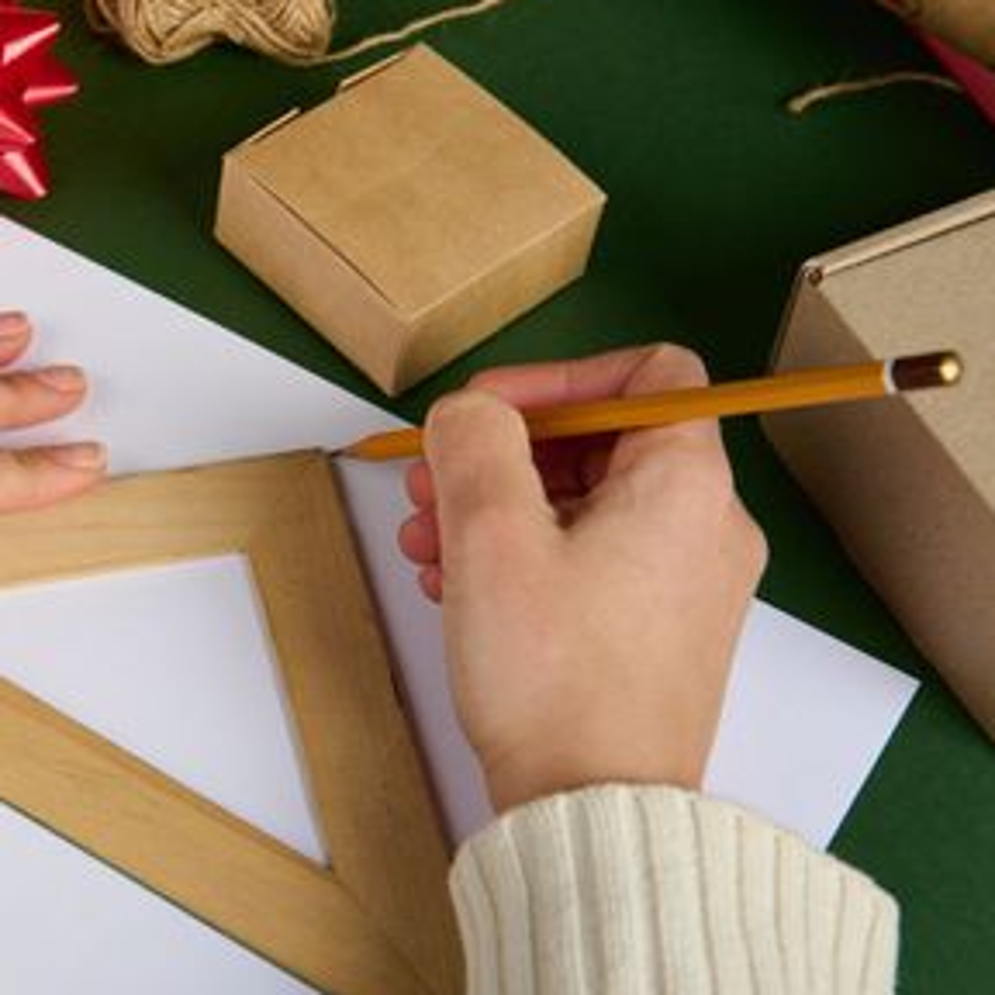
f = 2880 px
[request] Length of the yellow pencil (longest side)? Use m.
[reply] 0.155 m.
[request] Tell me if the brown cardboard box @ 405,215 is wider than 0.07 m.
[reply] Yes.
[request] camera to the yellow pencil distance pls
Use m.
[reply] 0.735 m.
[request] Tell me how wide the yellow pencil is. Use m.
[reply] 0.007 m.
